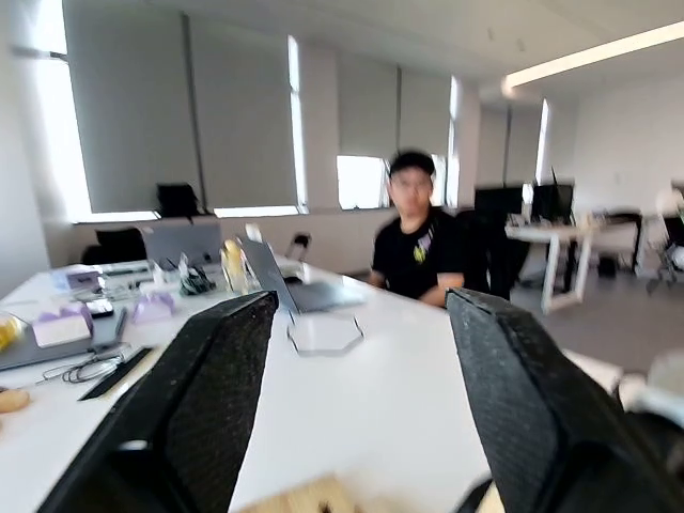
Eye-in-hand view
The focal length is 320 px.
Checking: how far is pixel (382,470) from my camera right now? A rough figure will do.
16 in
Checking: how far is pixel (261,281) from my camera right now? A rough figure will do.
44 in
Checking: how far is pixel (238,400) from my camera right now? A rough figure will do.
3 in
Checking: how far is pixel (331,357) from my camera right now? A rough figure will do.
27 in
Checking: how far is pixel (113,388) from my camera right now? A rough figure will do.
23 in
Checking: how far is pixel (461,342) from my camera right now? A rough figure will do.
4 in
